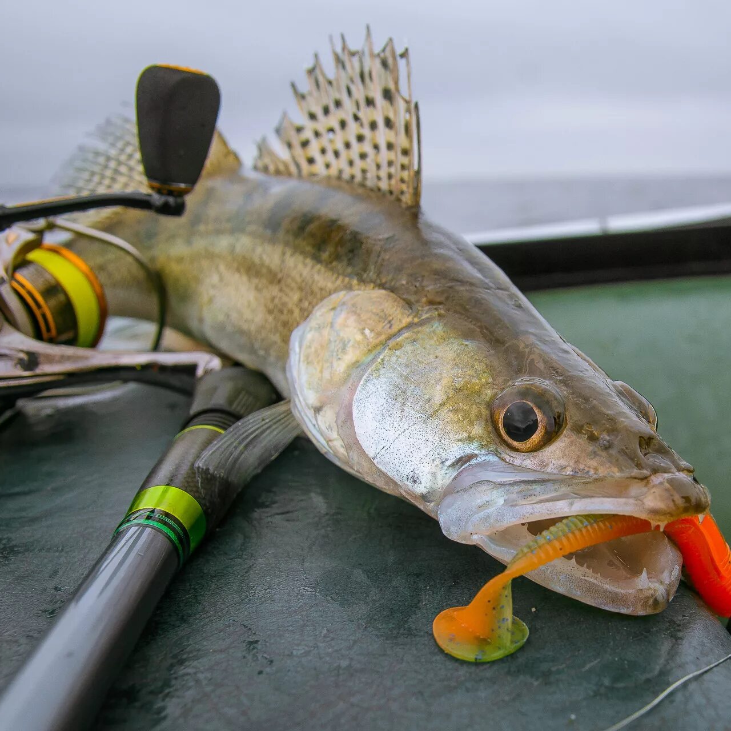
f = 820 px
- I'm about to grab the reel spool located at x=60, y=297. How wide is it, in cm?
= 4.2
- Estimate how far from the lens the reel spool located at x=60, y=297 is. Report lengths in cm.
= 30.2
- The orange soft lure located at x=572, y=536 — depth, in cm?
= 16.3
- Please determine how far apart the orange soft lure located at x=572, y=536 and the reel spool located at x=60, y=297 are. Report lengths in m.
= 0.223
